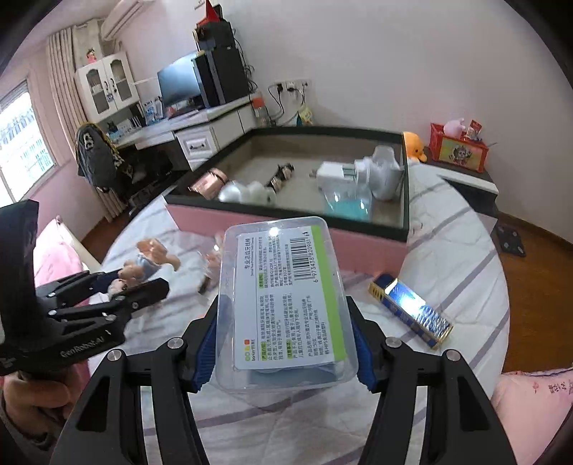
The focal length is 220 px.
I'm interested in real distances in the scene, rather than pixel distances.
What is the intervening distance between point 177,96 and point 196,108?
0.339 meters

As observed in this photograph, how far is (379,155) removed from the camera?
0.782ft

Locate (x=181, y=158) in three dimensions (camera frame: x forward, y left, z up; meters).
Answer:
(2.031, 1.061, 0.914)

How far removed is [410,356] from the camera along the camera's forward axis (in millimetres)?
65

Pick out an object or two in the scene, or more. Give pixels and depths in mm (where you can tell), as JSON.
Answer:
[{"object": "clear plastic floss-pick case", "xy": [287, 304]}, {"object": "white plug adapter", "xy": [337, 174], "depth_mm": 268}, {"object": "blue-and-gold foil packet", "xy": [412, 309], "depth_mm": 144}]

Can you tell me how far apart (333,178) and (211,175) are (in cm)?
16.5

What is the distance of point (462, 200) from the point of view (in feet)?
0.758

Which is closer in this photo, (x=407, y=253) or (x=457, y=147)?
(x=407, y=253)

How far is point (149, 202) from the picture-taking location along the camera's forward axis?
5.751ft

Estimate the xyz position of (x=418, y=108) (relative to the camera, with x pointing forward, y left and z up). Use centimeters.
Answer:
(90.6, -78.3, 78.6)

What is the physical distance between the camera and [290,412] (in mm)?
120

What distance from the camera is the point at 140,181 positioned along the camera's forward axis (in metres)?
1.486

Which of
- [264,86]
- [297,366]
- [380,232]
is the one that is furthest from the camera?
[264,86]

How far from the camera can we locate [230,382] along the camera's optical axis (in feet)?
0.247

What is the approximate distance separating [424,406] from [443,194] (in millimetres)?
265

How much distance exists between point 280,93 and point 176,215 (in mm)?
1331

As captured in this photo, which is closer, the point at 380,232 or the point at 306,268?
the point at 306,268

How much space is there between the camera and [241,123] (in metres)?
1.184
